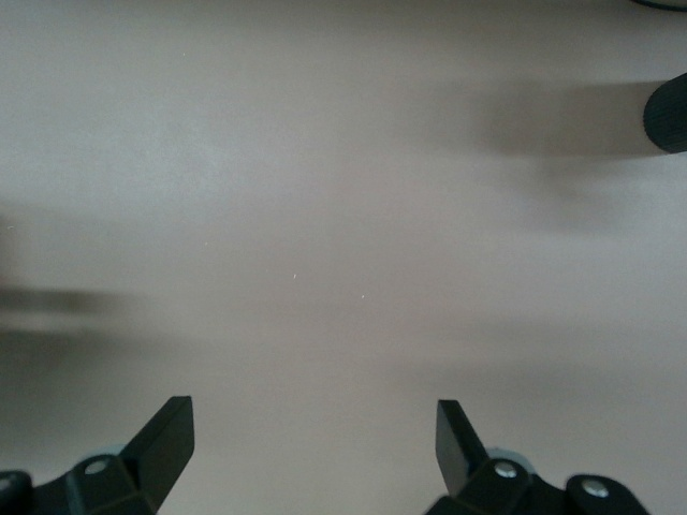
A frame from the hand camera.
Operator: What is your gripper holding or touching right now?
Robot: The gripper isn't holding anything.
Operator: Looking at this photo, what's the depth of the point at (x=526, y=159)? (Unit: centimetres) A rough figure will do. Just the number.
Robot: 54
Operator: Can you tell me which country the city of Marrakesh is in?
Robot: Marrakesh is in Morocco.
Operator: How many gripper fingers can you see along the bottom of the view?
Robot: Two
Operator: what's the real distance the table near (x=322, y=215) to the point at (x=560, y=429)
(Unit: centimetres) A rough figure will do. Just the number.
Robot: 45
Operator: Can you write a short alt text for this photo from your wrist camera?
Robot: Black gripper fingers reach over a plain, pale grey surface with soft shadows and a dark object at the right edge.
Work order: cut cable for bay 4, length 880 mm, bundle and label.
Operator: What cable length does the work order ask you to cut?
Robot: 880 mm
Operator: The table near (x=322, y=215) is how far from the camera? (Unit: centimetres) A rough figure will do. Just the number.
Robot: 56
